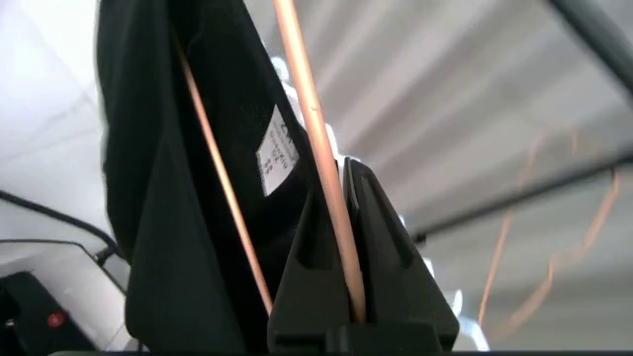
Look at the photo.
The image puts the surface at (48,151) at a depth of 99.5 cm.
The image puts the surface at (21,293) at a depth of 68.2 cm.
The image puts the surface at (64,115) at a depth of 105.7 cm.
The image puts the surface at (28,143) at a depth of 97.6 cm.
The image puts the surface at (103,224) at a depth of 98.3 cm.
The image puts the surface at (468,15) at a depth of 72.0 cm.
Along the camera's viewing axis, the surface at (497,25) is 69.5 cm out.
